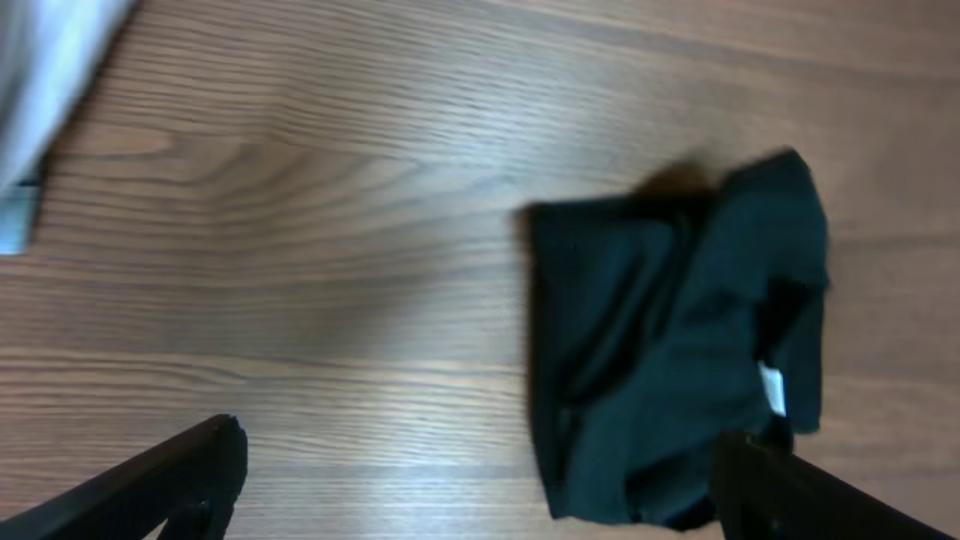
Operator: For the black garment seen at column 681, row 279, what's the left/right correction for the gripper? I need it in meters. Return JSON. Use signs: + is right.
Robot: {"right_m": 0.099}
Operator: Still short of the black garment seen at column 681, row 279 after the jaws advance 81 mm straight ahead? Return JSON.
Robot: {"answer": true}
